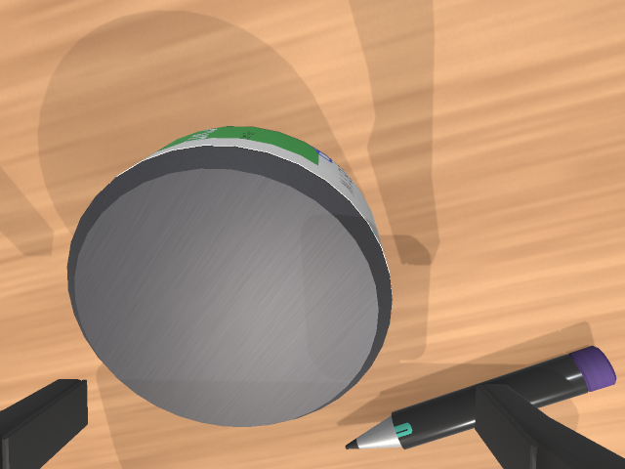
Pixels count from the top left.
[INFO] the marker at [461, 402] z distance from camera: 15.2 centimetres.
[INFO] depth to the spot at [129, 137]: 12.7 centimetres.
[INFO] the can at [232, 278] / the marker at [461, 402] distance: 9.9 centimetres.
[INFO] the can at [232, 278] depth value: 10.5 centimetres.
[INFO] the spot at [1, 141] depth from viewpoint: 12.8 centimetres.
